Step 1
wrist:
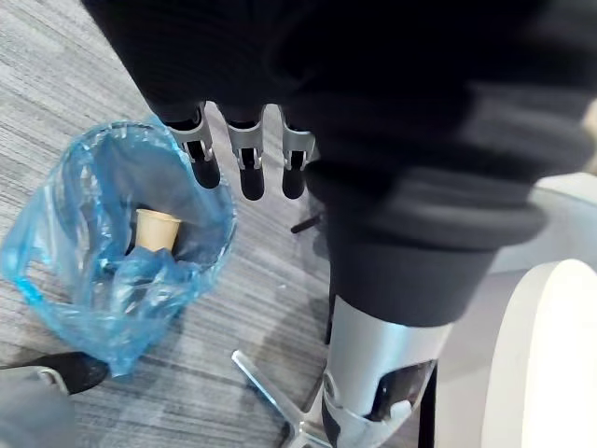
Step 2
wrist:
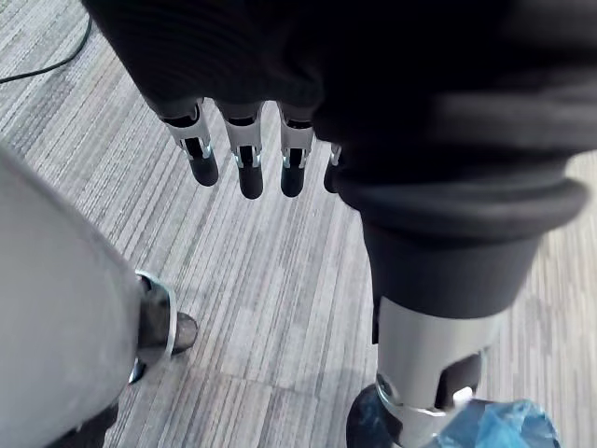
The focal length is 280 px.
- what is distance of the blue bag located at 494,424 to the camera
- The blue bag located at 494,424 sits about 363 mm away.
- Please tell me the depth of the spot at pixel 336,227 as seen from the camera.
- The camera is 562 mm from the spot at pixel 336,227.
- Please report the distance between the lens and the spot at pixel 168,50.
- The spot at pixel 168,50 sits about 62 mm away.
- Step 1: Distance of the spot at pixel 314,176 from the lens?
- Roughly 71 mm from the viewpoint.
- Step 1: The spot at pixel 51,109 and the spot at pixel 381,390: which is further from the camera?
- That would be the spot at pixel 51,109.
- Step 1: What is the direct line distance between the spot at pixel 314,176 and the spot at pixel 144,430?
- Roughly 664 mm in a straight line.
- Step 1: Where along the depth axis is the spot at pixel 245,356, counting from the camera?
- It's roughly 649 mm from the lens.
